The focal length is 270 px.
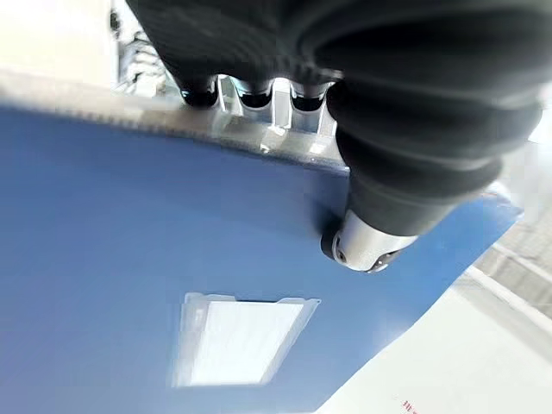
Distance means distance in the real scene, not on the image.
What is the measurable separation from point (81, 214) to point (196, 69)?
0.06 metres

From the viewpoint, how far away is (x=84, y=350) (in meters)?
0.13

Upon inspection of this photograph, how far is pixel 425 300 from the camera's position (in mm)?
158

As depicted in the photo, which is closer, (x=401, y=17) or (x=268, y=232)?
(x=401, y=17)

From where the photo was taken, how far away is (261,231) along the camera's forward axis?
0.10 m

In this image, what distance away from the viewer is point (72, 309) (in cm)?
11.0

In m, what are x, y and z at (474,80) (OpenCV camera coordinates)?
(0.031, -0.023, 0.044)

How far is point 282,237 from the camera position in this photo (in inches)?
4.25

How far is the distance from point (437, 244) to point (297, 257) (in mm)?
71

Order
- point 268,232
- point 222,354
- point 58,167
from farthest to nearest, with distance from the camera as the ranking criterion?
1. point 222,354
2. point 268,232
3. point 58,167

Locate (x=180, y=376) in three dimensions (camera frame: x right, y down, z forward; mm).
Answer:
(-60, 90, 159)

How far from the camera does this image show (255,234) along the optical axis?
0.10 m

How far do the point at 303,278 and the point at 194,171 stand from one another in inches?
2.71

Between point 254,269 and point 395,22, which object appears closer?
point 395,22

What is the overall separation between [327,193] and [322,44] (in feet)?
0.17

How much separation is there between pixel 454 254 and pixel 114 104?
157 millimetres

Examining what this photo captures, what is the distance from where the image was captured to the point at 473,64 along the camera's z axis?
4.2 centimetres

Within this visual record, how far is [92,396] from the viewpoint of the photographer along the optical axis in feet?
0.50

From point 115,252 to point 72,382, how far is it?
0.317 feet

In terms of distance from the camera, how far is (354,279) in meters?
0.14

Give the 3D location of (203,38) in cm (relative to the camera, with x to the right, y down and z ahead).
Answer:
(-1.9, -4.4, 6.5)

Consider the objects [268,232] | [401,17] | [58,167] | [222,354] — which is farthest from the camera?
[222,354]

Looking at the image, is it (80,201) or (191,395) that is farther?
(191,395)
